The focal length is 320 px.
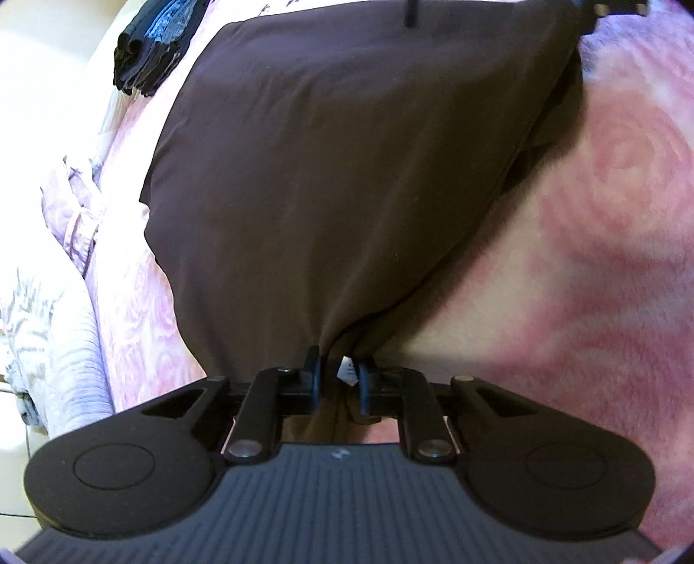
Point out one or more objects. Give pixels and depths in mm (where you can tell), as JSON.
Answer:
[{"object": "small white tag", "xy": [347, 370]}, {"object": "pale ribbed quilt", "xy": [65, 347]}, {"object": "pink rose-patterned bedspread", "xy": [585, 260], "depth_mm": 111}, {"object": "dark brown garment", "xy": [325, 152], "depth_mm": 183}]

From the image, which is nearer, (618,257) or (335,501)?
(335,501)

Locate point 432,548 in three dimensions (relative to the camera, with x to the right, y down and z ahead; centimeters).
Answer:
(1.3, 3.9, 3.4)

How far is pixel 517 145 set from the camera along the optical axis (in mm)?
129

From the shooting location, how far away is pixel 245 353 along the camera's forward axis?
208mm

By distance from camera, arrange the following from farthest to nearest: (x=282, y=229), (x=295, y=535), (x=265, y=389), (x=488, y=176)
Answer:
1. (x=282, y=229)
2. (x=488, y=176)
3. (x=265, y=389)
4. (x=295, y=535)

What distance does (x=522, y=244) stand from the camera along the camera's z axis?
12.9cm

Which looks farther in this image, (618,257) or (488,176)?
(488,176)

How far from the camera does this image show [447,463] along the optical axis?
0.180 ft

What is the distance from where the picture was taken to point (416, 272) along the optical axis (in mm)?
154

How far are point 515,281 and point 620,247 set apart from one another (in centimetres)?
5.3

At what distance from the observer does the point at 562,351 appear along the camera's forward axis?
0.114 meters

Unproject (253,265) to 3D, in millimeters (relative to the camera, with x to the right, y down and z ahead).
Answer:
(-62, -13, 214)

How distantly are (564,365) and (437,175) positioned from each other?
104 millimetres

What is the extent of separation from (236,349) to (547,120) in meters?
0.236

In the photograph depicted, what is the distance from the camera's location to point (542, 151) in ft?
0.425

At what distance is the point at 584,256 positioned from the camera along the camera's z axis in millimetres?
111
